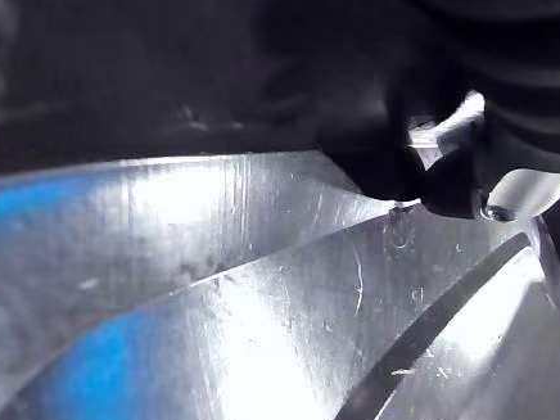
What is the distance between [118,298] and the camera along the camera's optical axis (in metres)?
0.101

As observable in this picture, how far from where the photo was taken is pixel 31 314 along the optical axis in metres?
0.090

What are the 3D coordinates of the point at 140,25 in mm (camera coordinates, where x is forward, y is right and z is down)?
(87, -28, -38)

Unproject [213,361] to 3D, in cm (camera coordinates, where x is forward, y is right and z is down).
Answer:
(11.0, -1.8, 4.2)

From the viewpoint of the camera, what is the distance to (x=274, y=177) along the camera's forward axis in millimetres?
124

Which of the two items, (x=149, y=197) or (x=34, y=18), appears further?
(x=149, y=197)

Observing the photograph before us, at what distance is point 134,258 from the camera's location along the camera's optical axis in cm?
10.2

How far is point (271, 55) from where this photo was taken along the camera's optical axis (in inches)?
3.95

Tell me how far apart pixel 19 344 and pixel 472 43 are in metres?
0.104

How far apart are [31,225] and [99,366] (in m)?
0.035

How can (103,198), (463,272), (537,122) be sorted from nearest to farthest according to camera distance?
(537,122)
(103,198)
(463,272)

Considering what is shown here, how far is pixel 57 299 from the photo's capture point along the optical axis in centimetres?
9.3

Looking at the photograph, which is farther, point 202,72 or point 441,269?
point 441,269

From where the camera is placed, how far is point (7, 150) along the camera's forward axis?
0.086 metres

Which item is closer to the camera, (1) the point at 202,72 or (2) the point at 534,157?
(2) the point at 534,157

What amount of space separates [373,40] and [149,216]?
6.8cm

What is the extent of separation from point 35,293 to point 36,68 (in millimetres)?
46

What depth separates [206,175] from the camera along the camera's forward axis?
0.112 m

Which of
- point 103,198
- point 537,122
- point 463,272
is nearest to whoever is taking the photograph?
point 537,122

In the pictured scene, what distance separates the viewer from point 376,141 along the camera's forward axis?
4.80 inches

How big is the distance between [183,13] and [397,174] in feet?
0.234

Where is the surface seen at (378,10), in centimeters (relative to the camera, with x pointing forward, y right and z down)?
(7.5, 1.9, -3.9)
